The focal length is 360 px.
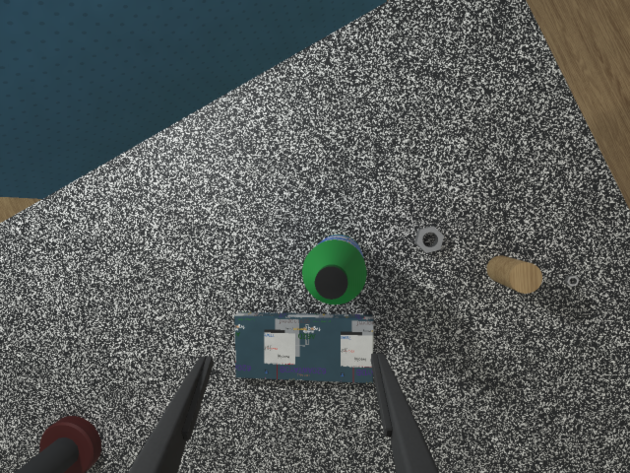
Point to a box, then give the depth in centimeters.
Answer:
(304, 347), 49.5 centimeters

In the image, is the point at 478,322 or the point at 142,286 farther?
the point at 142,286

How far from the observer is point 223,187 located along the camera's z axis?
516 mm

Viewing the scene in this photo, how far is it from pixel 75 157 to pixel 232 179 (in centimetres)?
67.9

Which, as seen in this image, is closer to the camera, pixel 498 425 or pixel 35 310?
pixel 498 425

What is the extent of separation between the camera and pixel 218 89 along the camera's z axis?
3.144 ft

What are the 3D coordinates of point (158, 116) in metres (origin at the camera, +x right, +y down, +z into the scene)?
(-0.415, -0.318, 0.948)

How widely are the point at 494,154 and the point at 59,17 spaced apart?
66.5cm

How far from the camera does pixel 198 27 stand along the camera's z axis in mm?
698

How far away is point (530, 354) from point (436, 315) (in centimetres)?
13.4

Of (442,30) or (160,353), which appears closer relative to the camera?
(442,30)

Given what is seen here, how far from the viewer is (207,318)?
1.739ft

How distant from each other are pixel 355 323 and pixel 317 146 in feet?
0.822

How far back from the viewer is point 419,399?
50.5cm

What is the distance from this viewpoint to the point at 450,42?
18.62 inches

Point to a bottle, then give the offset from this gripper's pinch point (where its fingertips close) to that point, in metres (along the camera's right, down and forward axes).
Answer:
[335,275], offset (0.027, -0.011, 0.184)

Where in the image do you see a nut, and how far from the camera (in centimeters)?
(436, 242), 47.7 centimeters

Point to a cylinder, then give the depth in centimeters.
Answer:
(515, 274), 41.4 centimeters

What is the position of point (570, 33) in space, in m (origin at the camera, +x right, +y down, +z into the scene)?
(0.812, -0.646, 1.133)

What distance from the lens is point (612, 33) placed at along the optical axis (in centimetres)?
112.1

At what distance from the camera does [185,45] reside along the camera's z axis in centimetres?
73.2
